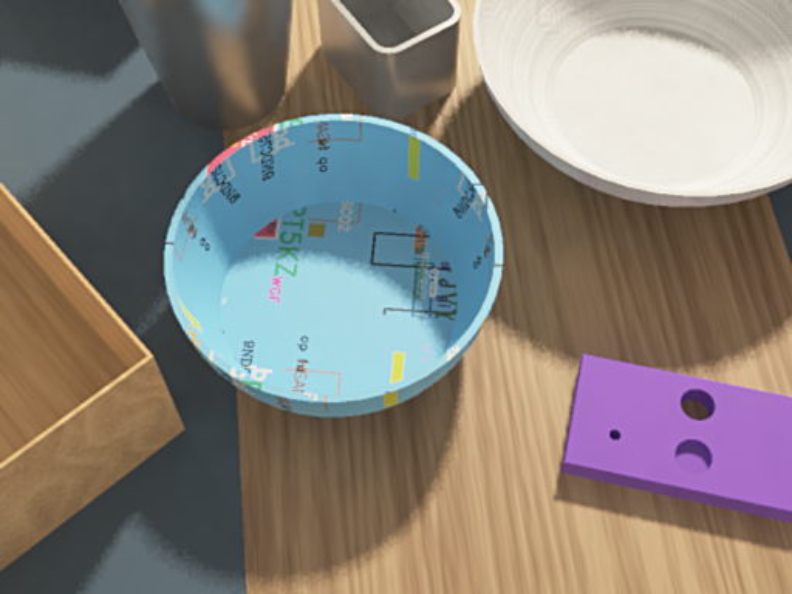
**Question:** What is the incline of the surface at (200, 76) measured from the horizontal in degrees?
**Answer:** ~82°.

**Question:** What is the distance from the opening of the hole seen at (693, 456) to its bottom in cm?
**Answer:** ~0.4 centimeters.

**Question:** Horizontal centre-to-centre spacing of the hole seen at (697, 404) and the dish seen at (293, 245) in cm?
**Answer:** ~17.0 centimeters.

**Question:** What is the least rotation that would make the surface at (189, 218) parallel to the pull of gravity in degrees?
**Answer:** ~8°.

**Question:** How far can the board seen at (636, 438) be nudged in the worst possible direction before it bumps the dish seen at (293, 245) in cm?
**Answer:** ~5.0 centimeters.

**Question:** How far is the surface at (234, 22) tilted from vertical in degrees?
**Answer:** ~6°.

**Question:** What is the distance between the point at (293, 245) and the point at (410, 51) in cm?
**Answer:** ~11.1 centimeters.

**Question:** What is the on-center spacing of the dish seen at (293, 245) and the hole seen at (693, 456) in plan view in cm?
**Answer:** ~17.6 centimeters.

